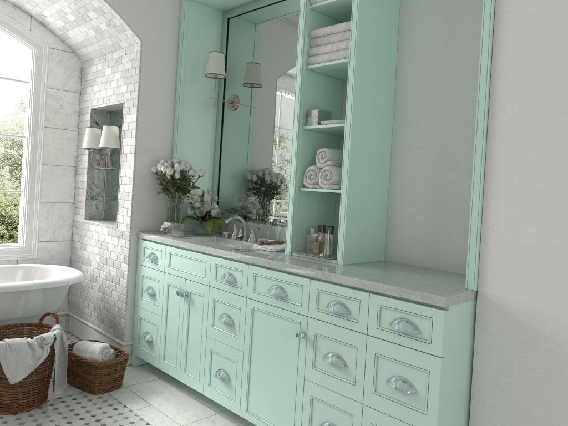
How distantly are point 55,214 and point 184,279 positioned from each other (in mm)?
2002

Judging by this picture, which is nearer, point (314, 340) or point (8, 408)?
point (314, 340)

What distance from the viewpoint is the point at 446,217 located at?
9.73 ft

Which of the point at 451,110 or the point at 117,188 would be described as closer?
the point at 451,110

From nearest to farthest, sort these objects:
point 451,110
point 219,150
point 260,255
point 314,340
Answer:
point 314,340 < point 451,110 < point 260,255 < point 219,150

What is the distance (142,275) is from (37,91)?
2.12 metres

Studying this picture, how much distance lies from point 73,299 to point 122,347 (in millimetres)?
1088

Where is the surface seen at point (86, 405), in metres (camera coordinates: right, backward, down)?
(-1.36, -3.40, 1.48)

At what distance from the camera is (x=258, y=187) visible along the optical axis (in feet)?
13.8

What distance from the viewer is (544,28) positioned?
2.22 m

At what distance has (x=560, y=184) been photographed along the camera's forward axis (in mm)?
2148

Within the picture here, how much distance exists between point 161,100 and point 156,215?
39.5 inches

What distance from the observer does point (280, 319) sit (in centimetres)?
293

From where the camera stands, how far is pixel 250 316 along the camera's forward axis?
3116 millimetres

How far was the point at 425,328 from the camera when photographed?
2.26 metres

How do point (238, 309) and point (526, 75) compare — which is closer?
point (526, 75)

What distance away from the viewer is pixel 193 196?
4.34 meters

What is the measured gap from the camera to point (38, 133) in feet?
15.5

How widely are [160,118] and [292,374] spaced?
8.19 feet

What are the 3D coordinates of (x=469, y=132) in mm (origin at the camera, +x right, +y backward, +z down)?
(1089, -2886, -349)

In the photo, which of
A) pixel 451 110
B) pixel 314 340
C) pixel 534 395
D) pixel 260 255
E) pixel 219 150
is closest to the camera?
pixel 534 395

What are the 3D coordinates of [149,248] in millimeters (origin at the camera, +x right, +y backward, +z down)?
(-1106, -4041, 460)

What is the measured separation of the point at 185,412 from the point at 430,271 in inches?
75.8
